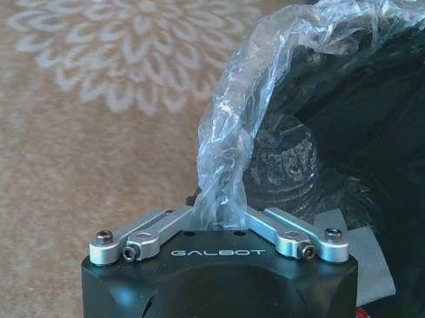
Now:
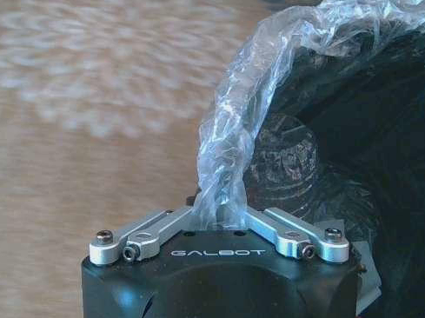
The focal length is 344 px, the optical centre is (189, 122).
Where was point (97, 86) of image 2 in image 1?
[116, 59]
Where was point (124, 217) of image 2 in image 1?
[138, 194]
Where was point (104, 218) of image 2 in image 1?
[118, 194]
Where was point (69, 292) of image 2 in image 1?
[80, 263]
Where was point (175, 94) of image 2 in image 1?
[195, 74]
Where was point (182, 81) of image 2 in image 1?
[202, 61]
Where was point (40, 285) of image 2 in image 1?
[51, 254]
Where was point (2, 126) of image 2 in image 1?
[17, 91]
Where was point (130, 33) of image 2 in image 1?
[151, 7]
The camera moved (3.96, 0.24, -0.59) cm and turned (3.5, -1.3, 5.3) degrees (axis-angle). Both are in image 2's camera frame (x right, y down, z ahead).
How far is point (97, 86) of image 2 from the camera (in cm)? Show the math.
Same point in image 1: (116, 59)
Lens distortion: small
Without the rotation = (116, 59) rotated by (-3.5, 1.3, -5.3) degrees = (120, 87)
Shift in x = 120 - 97 = 23 px
Pixels from centre = 120 - 189 = -69 px
Depth = (focal length · move right - pixels from centre · move ahead) / shift = (344 · 3.96 - (-69) · (-0.59)) / 23 = (1362.24 - 40.71) / 23 = 1321.53 / 23 = 57.5 cm
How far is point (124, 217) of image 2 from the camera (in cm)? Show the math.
Same point in image 1: (138, 194)
Lens distortion: small
Without the rotation = (138, 194) rotated by (-3.5, 1.3, -5.3) degrees = (153, 220)
Shift in x = 153 - 124 = 29 px
Pixels from centre = 153 - 189 = -36 px
Depth = (focal length · move right - pixels from centre · move ahead) / shift = (344 · 3.96 - (-36) · (-0.59)) / 29 = (1362.24 - 21.24) / 29 = 1341 / 29 = 46.2 cm
